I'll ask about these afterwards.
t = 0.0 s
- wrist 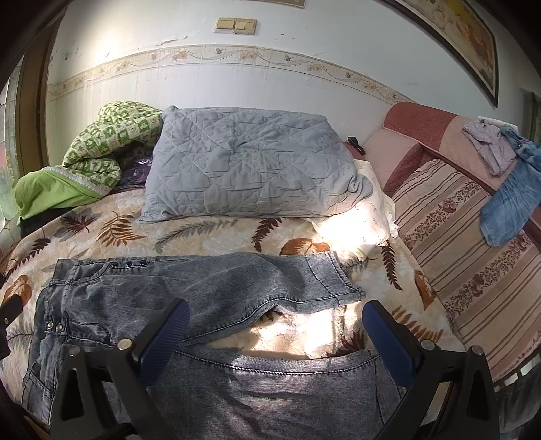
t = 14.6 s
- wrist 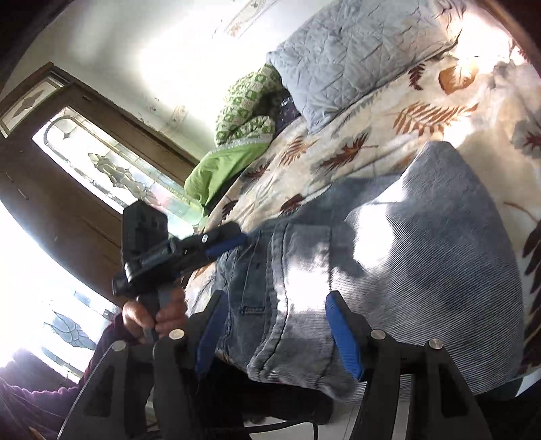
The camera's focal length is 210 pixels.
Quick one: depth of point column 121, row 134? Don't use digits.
ninety-four centimetres

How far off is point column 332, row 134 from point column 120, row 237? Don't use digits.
one hundred four centimetres

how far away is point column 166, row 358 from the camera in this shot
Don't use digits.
six centimetres

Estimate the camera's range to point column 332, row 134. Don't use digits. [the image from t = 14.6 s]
forty centimetres

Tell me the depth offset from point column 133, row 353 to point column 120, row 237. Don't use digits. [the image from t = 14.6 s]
seventy-nine centimetres

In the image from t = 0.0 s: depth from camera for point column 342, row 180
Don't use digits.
fifty-one centimetres

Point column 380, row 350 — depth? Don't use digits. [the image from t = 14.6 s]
six centimetres

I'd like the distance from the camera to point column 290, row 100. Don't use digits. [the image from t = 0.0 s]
seventy-seven centimetres

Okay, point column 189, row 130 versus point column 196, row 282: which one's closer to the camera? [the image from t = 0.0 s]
point column 196, row 282

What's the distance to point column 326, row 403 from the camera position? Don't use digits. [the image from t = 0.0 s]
twenty-one centimetres

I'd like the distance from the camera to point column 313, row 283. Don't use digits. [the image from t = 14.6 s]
eighteen centimetres

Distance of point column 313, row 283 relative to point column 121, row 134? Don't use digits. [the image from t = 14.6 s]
one hundred forty-five centimetres

